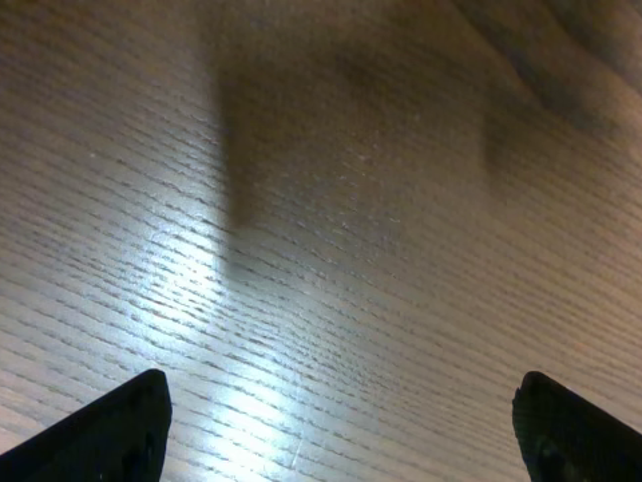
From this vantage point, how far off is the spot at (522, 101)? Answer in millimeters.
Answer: 134 mm.
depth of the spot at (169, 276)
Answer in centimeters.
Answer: 14.6 cm.
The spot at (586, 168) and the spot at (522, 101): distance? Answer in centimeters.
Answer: 3.3 cm.
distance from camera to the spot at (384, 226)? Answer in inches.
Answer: 5.7 in.
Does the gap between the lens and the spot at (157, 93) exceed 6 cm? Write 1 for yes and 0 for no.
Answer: 1
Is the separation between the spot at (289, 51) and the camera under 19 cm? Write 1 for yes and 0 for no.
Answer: 1
